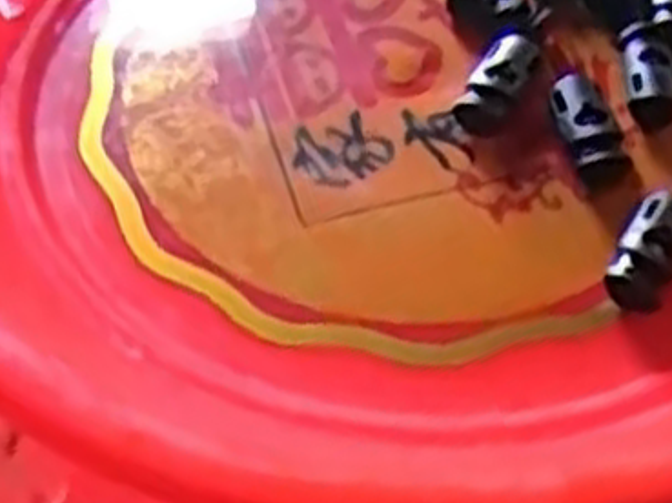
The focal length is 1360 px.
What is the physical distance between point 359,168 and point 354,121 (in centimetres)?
1.4

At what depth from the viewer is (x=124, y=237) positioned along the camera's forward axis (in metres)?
0.30

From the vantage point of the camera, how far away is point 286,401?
278 millimetres

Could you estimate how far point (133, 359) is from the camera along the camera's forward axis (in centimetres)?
28.3

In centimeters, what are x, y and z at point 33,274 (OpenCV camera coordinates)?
(-6.4, 0.5, 29.8)

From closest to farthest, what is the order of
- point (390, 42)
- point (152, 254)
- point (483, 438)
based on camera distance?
point (483, 438) < point (152, 254) < point (390, 42)

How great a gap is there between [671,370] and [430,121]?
8.3 centimetres

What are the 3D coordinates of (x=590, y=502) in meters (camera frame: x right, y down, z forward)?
(0.044, 0.043, 0.237)

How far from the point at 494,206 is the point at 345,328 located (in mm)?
45

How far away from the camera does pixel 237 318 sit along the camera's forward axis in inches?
11.51

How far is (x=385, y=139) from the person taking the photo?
0.32 meters

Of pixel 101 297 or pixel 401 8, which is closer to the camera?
pixel 101 297

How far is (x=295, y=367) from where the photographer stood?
0.28 meters

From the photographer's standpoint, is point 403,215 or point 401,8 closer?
point 403,215

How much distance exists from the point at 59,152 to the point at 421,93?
0.09m

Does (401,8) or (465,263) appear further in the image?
(401,8)

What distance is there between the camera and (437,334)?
286 millimetres

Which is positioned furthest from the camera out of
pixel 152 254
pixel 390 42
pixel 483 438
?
pixel 390 42

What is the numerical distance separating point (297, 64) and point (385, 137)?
34 millimetres

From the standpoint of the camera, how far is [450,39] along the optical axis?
1.134ft

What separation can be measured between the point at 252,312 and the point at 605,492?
0.09 metres

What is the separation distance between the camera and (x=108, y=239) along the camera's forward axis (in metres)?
0.30

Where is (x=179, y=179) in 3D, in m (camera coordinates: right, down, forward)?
(-0.036, -0.017, 0.313)
